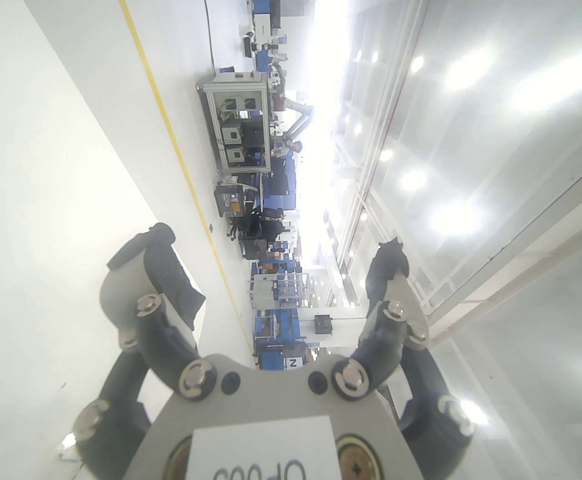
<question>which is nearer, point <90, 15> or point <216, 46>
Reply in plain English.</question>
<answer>Point <90, 15> sits closer.</answer>
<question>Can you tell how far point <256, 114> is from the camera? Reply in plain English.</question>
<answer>Around 3.25 m.</answer>
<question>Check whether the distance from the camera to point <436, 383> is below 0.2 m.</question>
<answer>Yes</answer>
